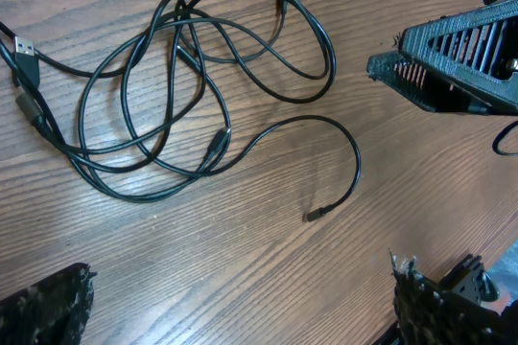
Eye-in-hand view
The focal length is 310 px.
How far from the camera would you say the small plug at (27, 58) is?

9.0 inches.

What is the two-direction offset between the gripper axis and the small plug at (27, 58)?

6.4 inches to the left / 1.9 inches up.

